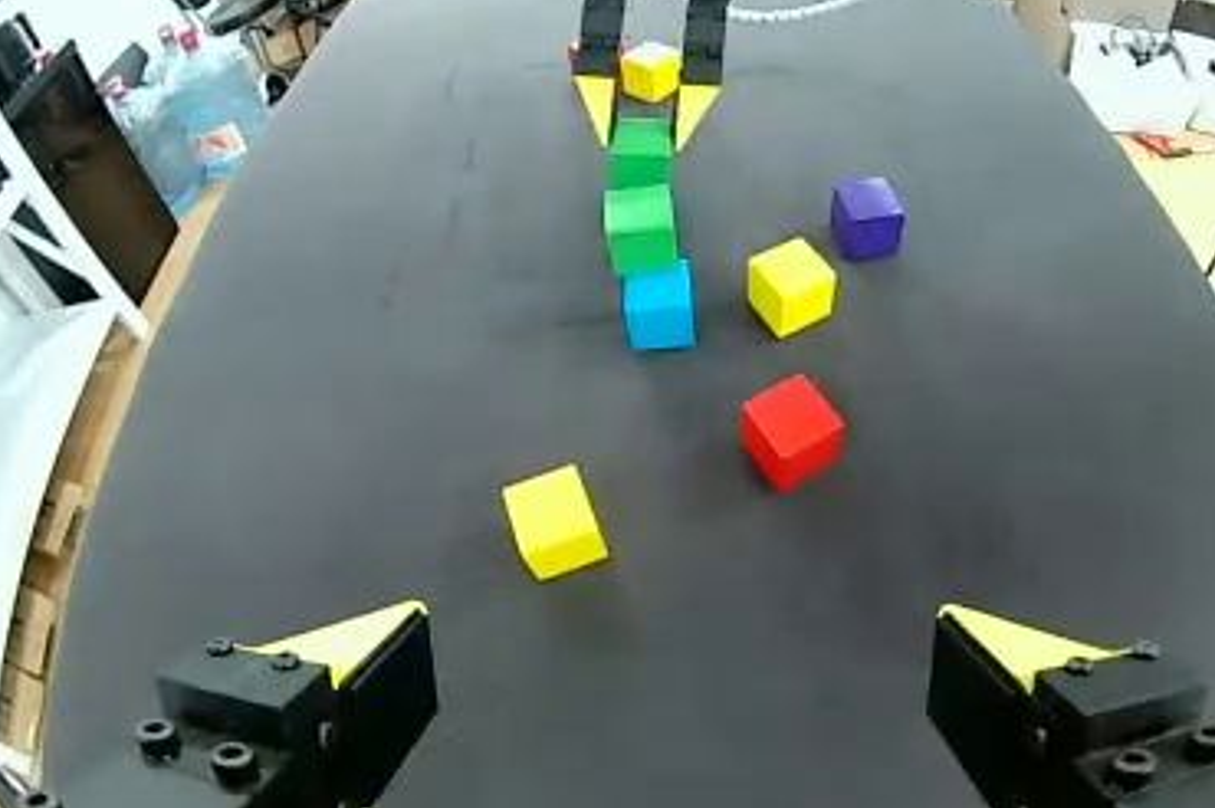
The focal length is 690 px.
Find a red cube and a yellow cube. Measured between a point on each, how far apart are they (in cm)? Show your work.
Red cube: pixel (793, 431), depth: about 26.8 cm
Yellow cube: pixel (553, 523), depth: about 25.0 cm
Gap in the image plane: about 9.7 cm
Depth gap = 26.8 - 25.0 = 1.8 cm
Total distance = sqrt(gap in the image plane^2 + depth gap^2) = sqrt(9.7^2 + 1.8^2) = 9.9 cm
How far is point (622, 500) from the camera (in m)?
0.286
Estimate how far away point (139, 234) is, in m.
1.468
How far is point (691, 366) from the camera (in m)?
0.326
